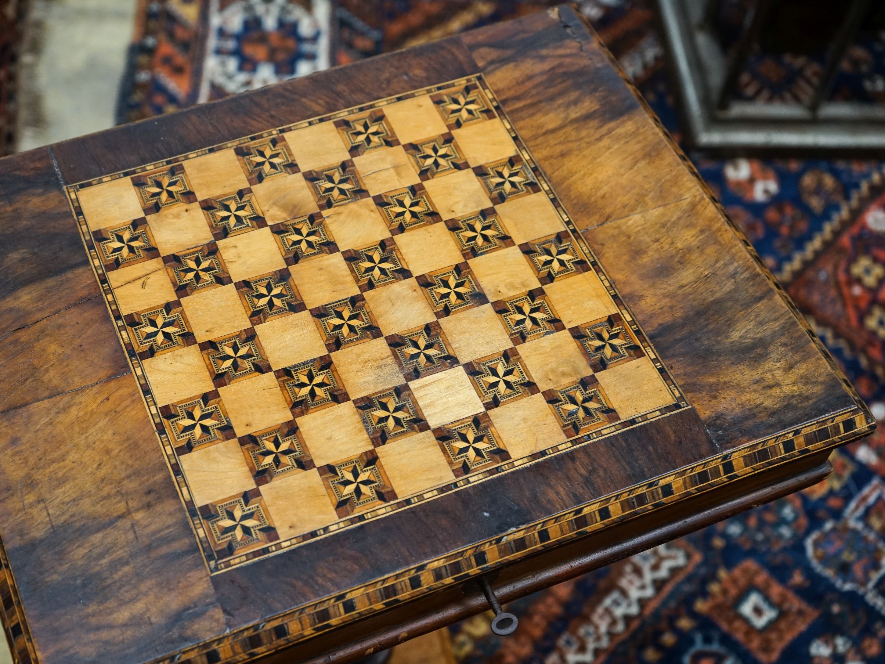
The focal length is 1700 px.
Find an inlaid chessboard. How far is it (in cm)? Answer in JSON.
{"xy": [358, 317], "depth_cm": 129.1}
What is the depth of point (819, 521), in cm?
177.6
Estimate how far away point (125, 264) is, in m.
1.31
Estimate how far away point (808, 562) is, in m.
1.75
